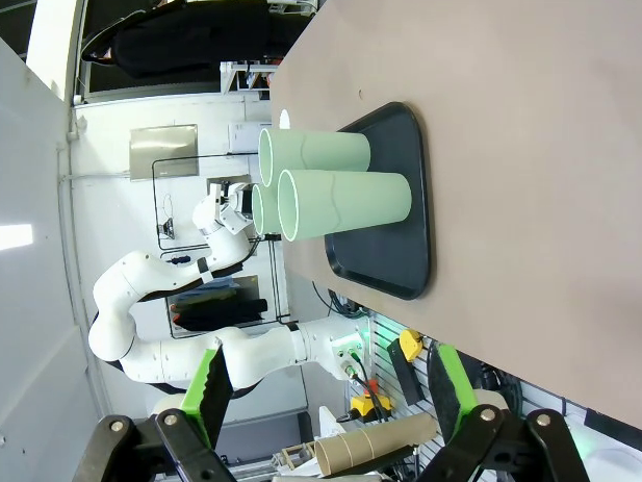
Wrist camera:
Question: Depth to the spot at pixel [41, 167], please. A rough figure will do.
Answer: The spot at pixel [41, 167] sits about 275 cm away.

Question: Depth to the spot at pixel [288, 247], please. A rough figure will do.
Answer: The spot at pixel [288, 247] sits about 108 cm away.

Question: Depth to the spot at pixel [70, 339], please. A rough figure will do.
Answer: The spot at pixel [70, 339] sits about 313 cm away.

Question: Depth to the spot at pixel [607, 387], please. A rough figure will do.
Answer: The spot at pixel [607, 387] sits about 23 cm away.

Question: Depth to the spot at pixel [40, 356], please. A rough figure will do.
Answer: The spot at pixel [40, 356] sits about 242 cm away.

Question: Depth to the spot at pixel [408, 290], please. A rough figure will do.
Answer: The spot at pixel [408, 290] sits about 50 cm away.

